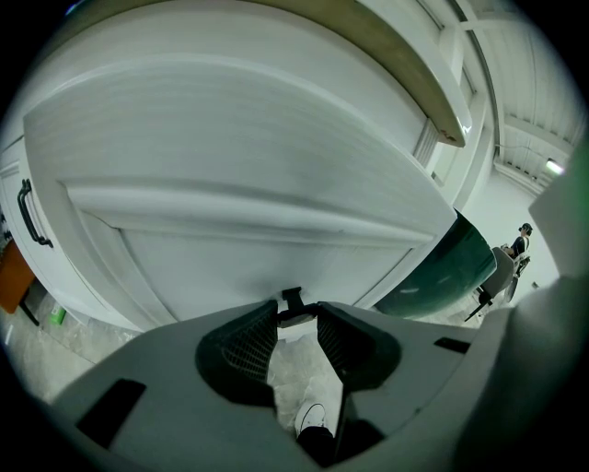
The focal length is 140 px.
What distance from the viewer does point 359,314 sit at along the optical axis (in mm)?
66

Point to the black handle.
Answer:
(294, 300)
